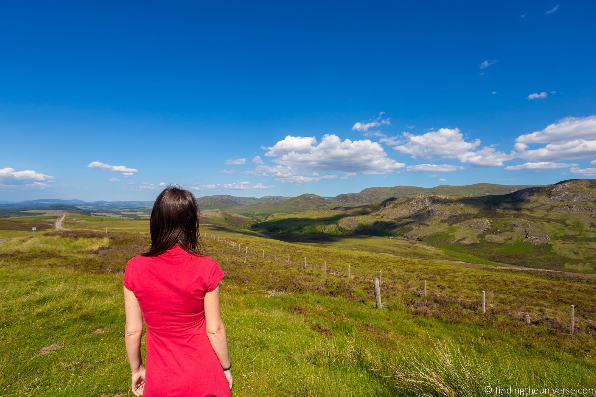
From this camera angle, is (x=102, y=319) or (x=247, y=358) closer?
(x=247, y=358)

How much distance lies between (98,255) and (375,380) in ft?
92.5

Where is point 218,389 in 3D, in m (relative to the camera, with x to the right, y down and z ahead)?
(-0.86, 2.07, 2.68)

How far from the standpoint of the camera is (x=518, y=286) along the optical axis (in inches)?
1335

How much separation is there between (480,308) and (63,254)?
37.2m

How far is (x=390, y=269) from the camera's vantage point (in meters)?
42.0

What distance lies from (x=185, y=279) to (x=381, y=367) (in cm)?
620

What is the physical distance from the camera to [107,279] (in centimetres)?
1495

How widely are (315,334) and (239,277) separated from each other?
13.5 metres

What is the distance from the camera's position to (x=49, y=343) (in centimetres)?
657

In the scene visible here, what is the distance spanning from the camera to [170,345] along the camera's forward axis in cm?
256

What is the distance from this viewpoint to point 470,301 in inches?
857

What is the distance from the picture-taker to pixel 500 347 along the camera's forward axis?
411 inches

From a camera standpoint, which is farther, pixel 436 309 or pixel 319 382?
pixel 436 309

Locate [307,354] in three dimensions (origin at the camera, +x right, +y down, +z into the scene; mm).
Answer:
(298, 4654, 7371)

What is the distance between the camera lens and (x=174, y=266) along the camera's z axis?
2504 millimetres

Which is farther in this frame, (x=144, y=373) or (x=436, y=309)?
(x=436, y=309)

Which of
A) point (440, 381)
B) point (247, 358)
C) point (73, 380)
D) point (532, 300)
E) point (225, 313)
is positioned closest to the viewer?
point (440, 381)

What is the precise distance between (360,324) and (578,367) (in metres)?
7.06

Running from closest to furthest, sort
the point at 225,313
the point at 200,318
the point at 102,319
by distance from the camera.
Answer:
the point at 200,318
the point at 102,319
the point at 225,313

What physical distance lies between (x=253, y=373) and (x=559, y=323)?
72.8 feet

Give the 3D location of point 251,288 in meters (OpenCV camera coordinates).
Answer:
(-3.55, 6.91, 19.05)

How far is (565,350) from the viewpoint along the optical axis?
11680 millimetres
